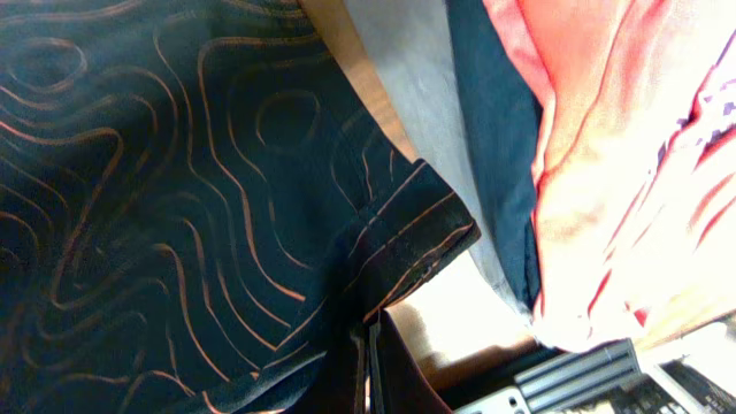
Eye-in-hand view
1. Need the farther of the spot at pixel (x=192, y=252) and the spot at pixel (x=550, y=43) from the camera. Use a full sentence.
In this photo, of the spot at pixel (x=192, y=252) and the spot at pixel (x=550, y=43), the more distant one is the spot at pixel (x=192, y=252).
2. Say which is more distant from the camera: the spot at pixel (x=560, y=346) or the spot at pixel (x=597, y=216). Use a full sentence.
Of the spot at pixel (x=560, y=346) and the spot at pixel (x=597, y=216), the more distant from the viewpoint is the spot at pixel (x=560, y=346).
3. Report the point-to-point distance between the spot at pixel (x=192, y=252) and the spot at pixel (x=550, y=43). A rough figure will do. Use a full sentence.
distance from the spot at pixel (x=192, y=252) to the spot at pixel (x=550, y=43) is roughly 25 centimetres
4. Range to the spot at pixel (x=33, y=217)? A rough figure will do. Use a full sentence.
Seen from the camera, the spot at pixel (x=33, y=217) lies at a depth of 25 centimetres.
5. Tell me the distance between the spot at pixel (x=560, y=346) and the spot at pixel (x=33, y=217). A rough figure will do. Use a full sentence.
Taking depth into account, the spot at pixel (x=560, y=346) and the spot at pixel (x=33, y=217) are 39 centimetres apart.
6. I want to know how far the spot at pixel (x=284, y=50) is from the camera. A rough figure will do. Use a full sentence.
The distance between the camera and the spot at pixel (x=284, y=50) comes out to 22 centimetres.
7. From the camera, how far is the spot at pixel (x=335, y=170)? A rough figure will do. Use a full sentence.
The distance between the camera and the spot at pixel (x=335, y=170) comes out to 24 centimetres.
